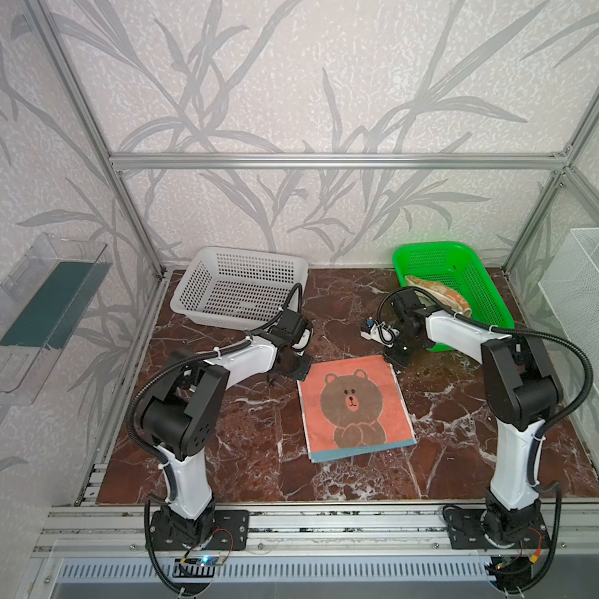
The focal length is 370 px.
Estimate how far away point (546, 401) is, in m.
0.556
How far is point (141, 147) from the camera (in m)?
0.954
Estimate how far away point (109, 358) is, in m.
1.007
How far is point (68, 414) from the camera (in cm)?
84.1
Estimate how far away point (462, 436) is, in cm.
88.4
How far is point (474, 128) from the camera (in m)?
0.931
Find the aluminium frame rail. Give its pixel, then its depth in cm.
(117, 160), 95.9 cm
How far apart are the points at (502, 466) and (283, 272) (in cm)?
77.3
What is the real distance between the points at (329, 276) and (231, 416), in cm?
54.1
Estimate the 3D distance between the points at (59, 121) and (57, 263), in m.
0.317
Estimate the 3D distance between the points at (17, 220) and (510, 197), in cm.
121.9
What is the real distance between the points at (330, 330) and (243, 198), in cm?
46.3
